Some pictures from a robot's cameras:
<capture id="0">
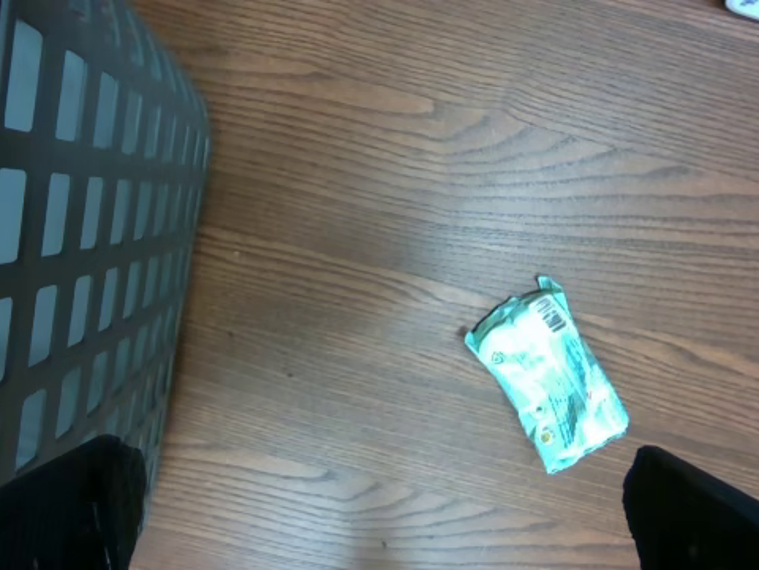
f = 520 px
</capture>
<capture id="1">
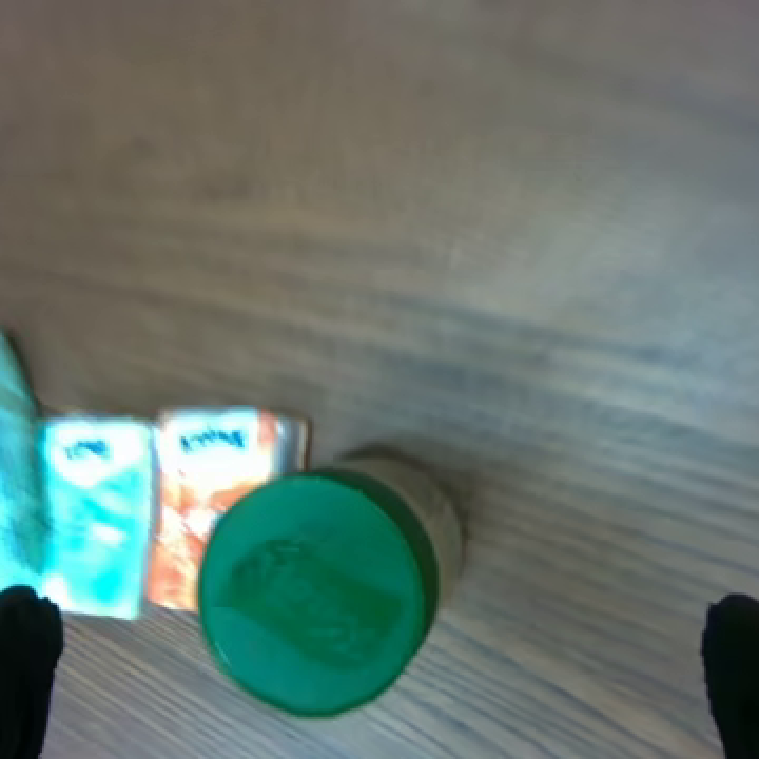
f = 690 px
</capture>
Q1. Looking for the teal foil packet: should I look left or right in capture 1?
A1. Left.

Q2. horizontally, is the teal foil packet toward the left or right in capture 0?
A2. Right.

